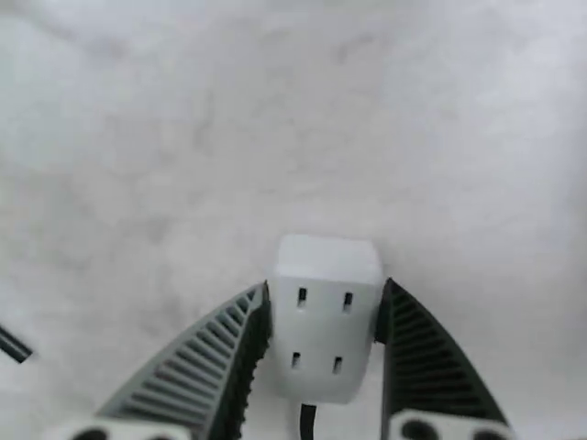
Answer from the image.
Q1. Tell me the distance between the spot at (492, 409) and the white outlet socket near (324, 316). Answer in a sentence.
A1. As the crow flies, the spot at (492, 409) to the white outlet socket near (324, 316) is 1.7 inches.

Q2. Tell me the distance between the spot at (326, 293) and the spot at (502, 150). Answer in a sentence.
A2. As the crow flies, the spot at (326, 293) to the spot at (502, 150) is 2.4 inches.

Q3. Tell me the distance between the spot at (94, 101) and the spot at (537, 71). Answer in a sentence.
A3. As the crow flies, the spot at (94, 101) to the spot at (537, 71) is 4.5 inches.

Q4. Tell me the distance between the spot at (471, 334) and the spot at (480, 236). Answer in a sentence.
A4. As the crow flies, the spot at (471, 334) to the spot at (480, 236) is 1.4 inches.

Q5. Are the camera and the white outlet socket near (324, 316) separated by more than 2 inches?
A5. yes

Q6. Determine whether the spot at (471, 334) is located at a distance greater than 3 inches from the camera.
A6. yes

